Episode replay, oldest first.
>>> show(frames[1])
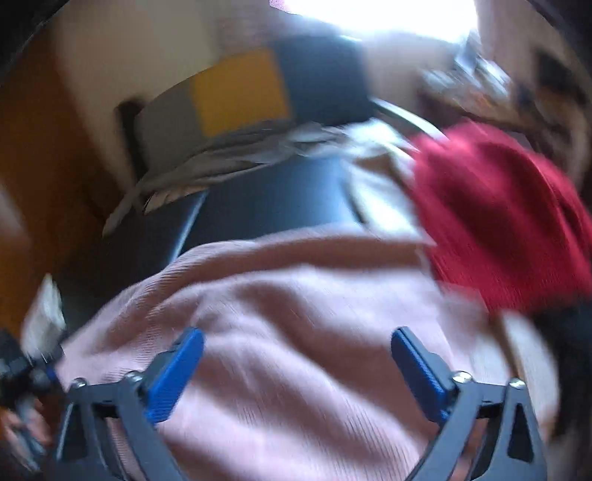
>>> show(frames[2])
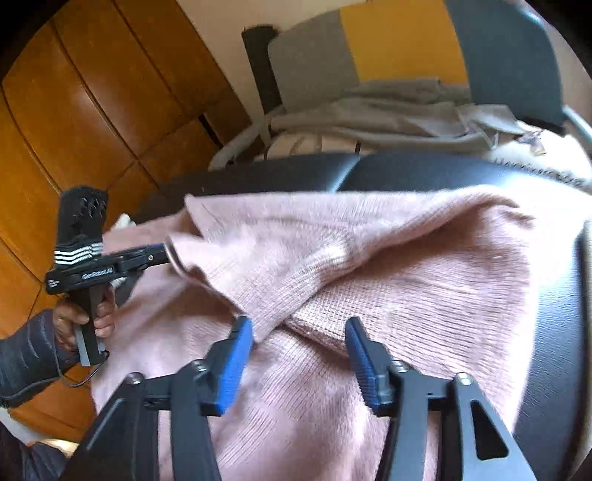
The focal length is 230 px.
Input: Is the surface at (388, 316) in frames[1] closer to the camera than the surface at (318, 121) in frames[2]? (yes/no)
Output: Yes.
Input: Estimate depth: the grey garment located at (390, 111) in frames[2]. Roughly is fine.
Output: 507 mm.
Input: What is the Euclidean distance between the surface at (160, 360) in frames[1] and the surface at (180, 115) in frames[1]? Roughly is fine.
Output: 1056 mm.
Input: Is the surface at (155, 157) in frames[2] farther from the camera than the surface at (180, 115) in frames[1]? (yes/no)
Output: Yes.
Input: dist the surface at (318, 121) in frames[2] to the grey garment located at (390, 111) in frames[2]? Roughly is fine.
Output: 222 mm.
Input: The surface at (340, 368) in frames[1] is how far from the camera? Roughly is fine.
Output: 134 mm.
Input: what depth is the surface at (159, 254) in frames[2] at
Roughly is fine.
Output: 233 mm.
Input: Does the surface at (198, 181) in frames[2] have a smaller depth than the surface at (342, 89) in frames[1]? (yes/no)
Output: Yes.
